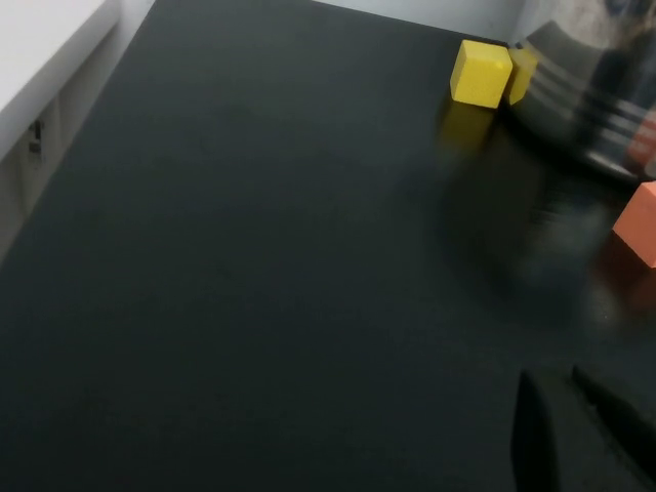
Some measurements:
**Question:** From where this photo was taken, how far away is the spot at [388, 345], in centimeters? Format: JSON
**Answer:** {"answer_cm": 30}

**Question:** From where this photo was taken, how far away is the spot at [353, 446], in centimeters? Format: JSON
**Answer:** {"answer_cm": 25}

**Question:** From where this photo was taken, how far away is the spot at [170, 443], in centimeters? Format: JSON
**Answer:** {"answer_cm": 24}

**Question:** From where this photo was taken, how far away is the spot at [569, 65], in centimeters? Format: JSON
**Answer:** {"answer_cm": 47}

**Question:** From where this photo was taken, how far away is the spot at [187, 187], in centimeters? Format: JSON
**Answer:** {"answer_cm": 36}

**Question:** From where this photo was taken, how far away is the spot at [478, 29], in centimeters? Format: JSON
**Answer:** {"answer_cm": 68}

